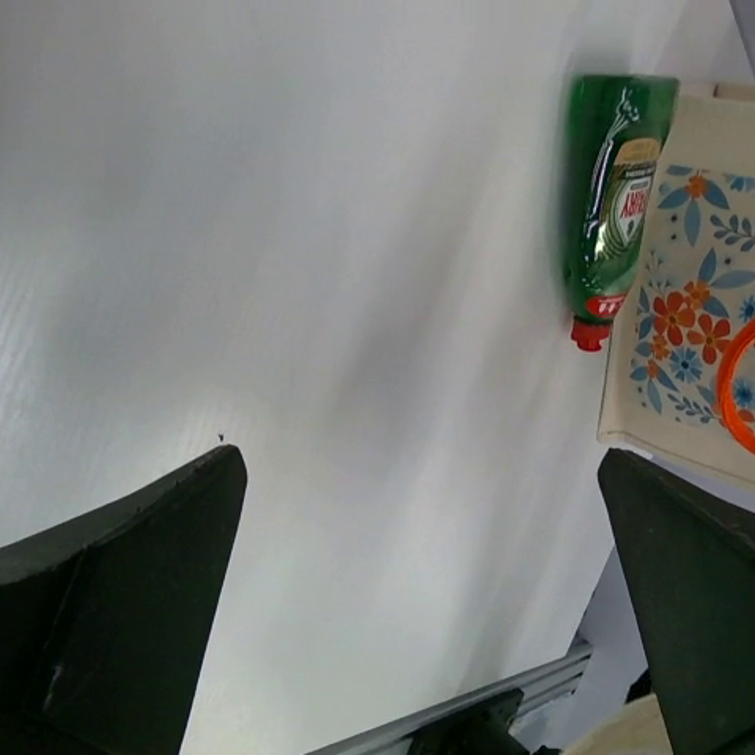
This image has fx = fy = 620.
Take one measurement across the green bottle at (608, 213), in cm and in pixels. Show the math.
Real size ~ 20.1 cm
Edges: (591, 349), (626, 76)
Size in the image = sqrt((626 - 591)**2 + (349 - 76)**2) = 275 px
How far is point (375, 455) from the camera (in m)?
0.40
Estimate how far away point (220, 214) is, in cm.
26.8
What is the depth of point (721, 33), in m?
0.54
